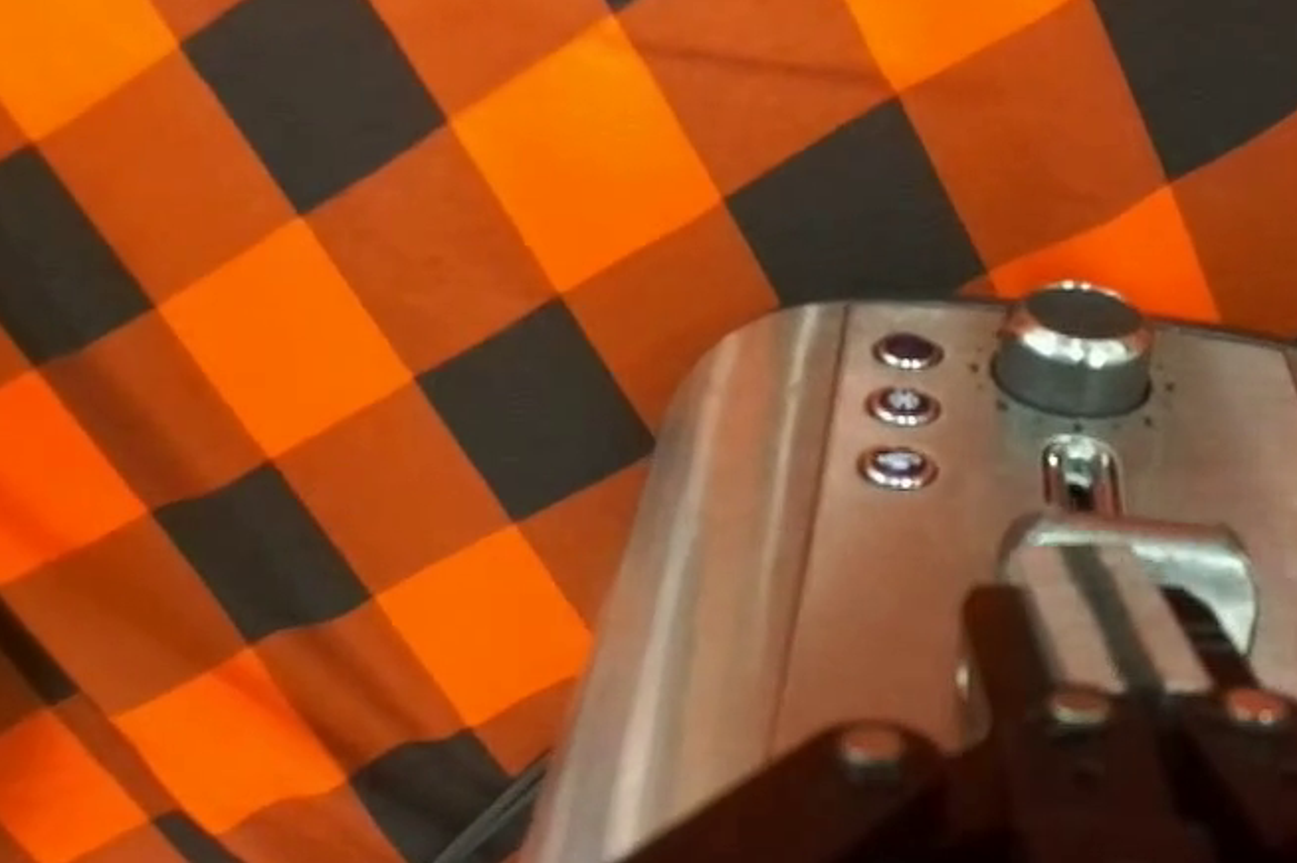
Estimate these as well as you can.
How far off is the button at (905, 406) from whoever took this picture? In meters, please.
0.25 meters

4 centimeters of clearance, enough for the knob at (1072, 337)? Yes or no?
yes

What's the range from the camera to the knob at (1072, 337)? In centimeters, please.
24 centimeters

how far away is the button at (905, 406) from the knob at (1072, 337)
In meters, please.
0.03 meters

